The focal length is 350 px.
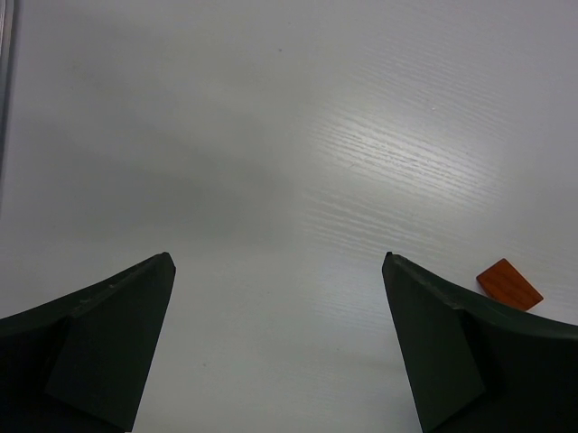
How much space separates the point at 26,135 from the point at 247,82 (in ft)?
0.504

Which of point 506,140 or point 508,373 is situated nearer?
point 508,373

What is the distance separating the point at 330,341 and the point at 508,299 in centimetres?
15.1

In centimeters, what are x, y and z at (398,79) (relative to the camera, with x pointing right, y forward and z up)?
(7.5, 25.0, 9.7)

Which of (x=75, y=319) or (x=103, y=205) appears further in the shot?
(x=103, y=205)

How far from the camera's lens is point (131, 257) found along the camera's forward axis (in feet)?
0.876

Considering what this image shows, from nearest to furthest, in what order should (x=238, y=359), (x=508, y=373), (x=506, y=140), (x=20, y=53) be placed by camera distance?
(x=508, y=373)
(x=20, y=53)
(x=506, y=140)
(x=238, y=359)

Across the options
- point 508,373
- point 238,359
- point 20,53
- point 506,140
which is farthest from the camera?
point 238,359

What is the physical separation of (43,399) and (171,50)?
0.716ft

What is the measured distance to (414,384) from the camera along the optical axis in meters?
0.112

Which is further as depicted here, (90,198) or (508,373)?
(90,198)

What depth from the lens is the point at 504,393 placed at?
65mm

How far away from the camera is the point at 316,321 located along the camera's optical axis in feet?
0.977

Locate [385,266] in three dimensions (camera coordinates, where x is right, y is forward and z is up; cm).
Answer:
(3.8, 14.6, -2.0)

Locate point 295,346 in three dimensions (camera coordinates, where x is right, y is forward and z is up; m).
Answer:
(0.003, 0.303, -0.112)

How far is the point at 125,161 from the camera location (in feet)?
0.812

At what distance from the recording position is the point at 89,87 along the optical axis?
0.761 ft

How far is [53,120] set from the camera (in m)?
0.235

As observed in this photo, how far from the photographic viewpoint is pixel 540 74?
0.258 meters

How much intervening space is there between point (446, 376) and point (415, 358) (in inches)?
0.88

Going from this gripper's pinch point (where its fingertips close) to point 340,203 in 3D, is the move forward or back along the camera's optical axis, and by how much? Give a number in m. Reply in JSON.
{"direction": "forward", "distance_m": 0.122}

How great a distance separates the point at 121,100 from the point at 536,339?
0.256 meters

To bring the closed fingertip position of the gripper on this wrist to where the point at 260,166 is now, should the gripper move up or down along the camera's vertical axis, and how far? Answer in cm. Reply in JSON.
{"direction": "up", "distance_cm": 5.5}

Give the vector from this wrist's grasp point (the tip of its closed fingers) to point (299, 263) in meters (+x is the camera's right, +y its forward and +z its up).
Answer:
(0.012, 0.132, -0.019)

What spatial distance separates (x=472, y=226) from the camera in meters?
0.287

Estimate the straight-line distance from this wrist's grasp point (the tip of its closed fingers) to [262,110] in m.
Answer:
0.135

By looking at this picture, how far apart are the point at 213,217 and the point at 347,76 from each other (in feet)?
0.458
